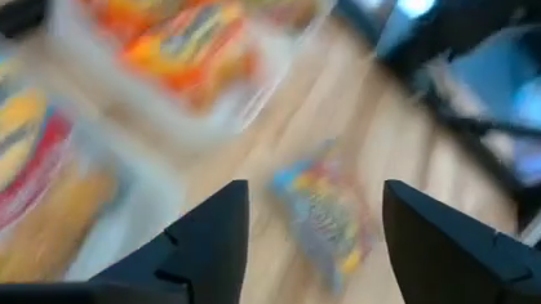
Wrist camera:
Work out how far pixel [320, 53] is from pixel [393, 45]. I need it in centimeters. 17.4 cm
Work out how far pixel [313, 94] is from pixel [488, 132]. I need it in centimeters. 36.6 cm
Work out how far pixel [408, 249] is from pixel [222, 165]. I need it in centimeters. 34.8 cm
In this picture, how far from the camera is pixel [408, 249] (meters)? 0.090 m
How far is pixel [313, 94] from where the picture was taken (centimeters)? 57.0 cm
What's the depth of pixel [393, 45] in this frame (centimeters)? 71.9 cm
